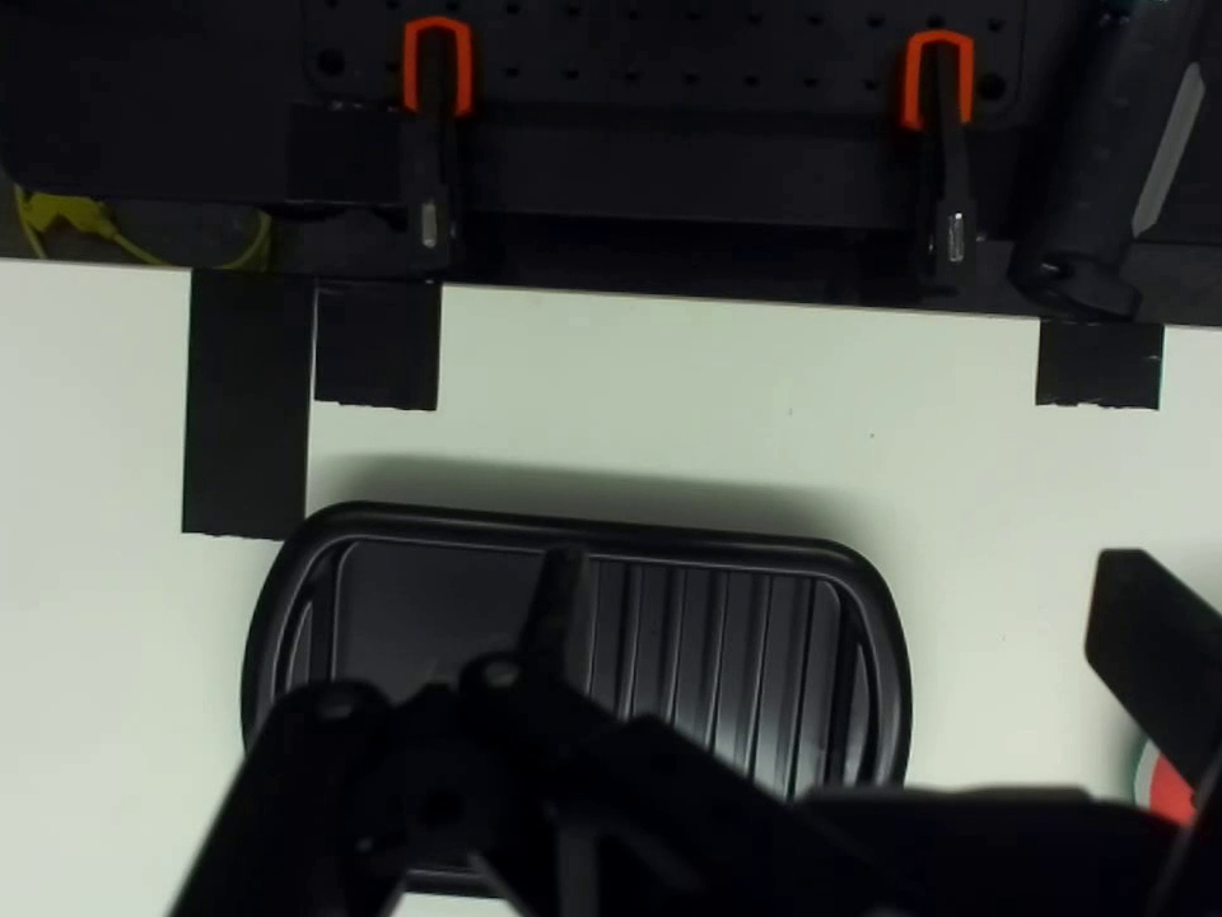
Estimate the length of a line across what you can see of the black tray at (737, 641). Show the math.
True size ≈ 25.2 cm
Opposite edges: (255, 614), (909, 679)
Size in the image = sqrt((909 - 255)^2 + (679 - 614)^2) = 657 px
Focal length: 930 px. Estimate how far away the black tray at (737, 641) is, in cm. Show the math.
Distance from the camera = focal length * true size / size in the image = 930 * 25.2 / 657 = 35.7 cm
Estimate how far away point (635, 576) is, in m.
0.378
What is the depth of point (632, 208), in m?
0.407
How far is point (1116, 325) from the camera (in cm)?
37.4
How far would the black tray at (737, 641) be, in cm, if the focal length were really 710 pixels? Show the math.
Distance from the camera = focal length * true size / size in the image = 710 * 25.2 / 657 = 27.2 cm
